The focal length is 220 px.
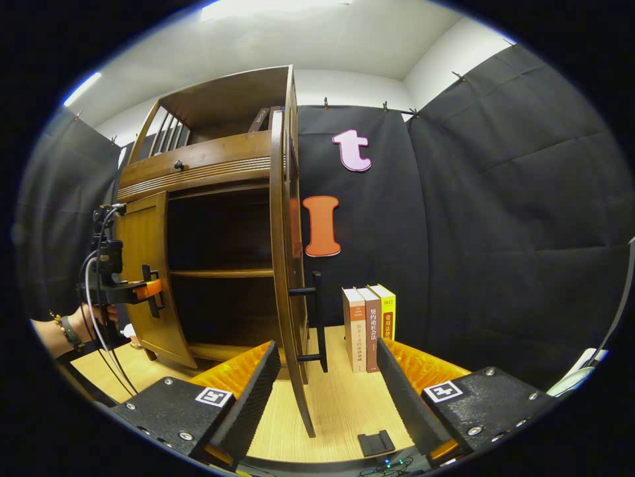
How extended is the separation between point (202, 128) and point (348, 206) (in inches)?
36.16

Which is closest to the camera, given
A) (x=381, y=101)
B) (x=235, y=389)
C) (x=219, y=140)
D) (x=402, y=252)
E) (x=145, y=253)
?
(x=235, y=389)

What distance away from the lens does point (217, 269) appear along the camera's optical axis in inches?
20.51

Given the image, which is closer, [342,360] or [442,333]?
[342,360]

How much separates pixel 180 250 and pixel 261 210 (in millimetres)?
439

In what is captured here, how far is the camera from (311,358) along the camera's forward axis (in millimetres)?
219

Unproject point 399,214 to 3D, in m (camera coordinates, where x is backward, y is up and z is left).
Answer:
(-1.004, 0.140, -0.415)

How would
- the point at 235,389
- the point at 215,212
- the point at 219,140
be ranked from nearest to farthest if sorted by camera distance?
1. the point at 235,389
2. the point at 219,140
3. the point at 215,212

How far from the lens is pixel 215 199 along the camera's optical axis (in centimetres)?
55.8

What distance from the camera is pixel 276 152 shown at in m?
0.178

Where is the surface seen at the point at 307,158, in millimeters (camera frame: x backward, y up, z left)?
(-1013, 464, 54)

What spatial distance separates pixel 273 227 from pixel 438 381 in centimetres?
17.1

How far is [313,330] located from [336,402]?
0.530 metres

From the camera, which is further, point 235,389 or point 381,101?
point 381,101

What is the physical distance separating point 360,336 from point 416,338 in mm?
682

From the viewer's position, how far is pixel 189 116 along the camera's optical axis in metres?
0.720

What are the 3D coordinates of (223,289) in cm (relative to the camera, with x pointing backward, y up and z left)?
(-84.5, -25.5, 41.9)

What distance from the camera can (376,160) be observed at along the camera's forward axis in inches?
40.37

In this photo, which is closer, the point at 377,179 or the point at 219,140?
the point at 219,140

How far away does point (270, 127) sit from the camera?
0.693 meters

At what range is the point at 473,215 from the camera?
2.373 feet

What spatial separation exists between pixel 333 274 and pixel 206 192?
71.4cm

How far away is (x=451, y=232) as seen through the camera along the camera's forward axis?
2.822ft
